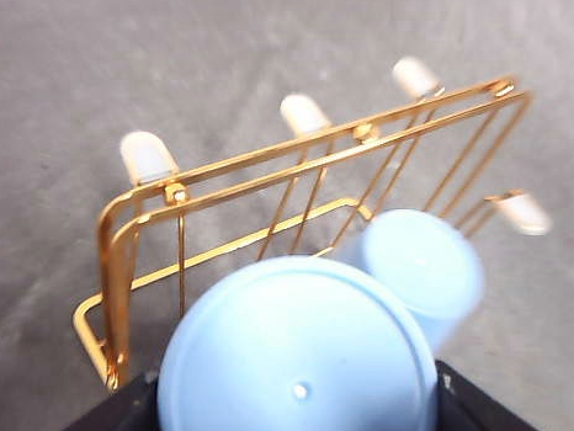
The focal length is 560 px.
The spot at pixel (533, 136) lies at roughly 567 mm from the camera.
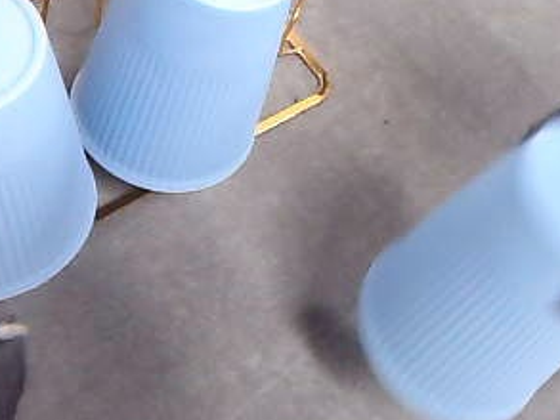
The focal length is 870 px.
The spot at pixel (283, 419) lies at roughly 392 mm from the camera.
